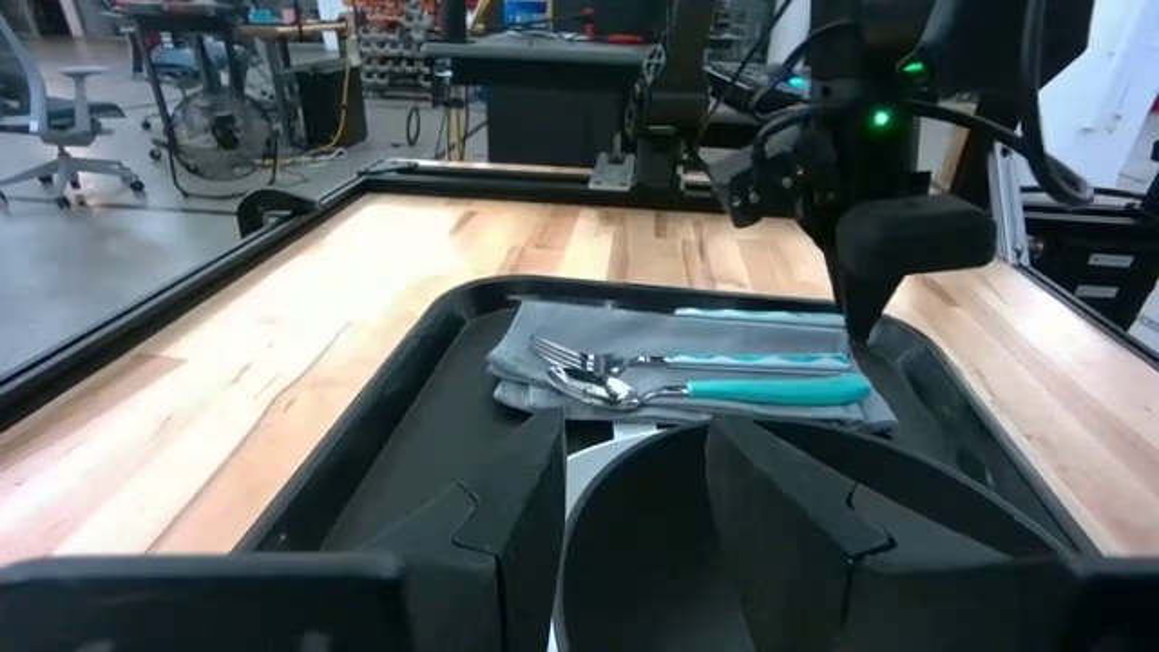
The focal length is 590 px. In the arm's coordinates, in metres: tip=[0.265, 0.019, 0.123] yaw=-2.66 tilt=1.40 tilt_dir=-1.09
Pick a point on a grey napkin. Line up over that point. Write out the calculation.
Grey napkin: pixel (584, 326)
Spot straight below the gripper: below the image
Error right in the image ~ -0.008 m
Error up in the image ~ 0.284 m
Image right, in the arm's axes = (cos(yaw), sin(yaw)) = (cos(-2.66), sin(-2.66)) = (-0.886, -0.463)
Image up, in the arm's axes = (-sin(yaw), cos(yaw)) = (0.463, -0.886)
Move = error right * image right + error up * image up = -0.008 * (-0.886, -0.463) + 0.284 * (0.463, -0.886) = (0.139, -0.248) m
Goal = tip + move = (0.265, 0.019) + (0.139, -0.248) = (0.404, -0.229) m
Distance to move = sqrt(0.139**2 + (-0.248)**2) = 0.284 m
Lined up already (within 0.02 m)? 0.284 >= 0.02, so no
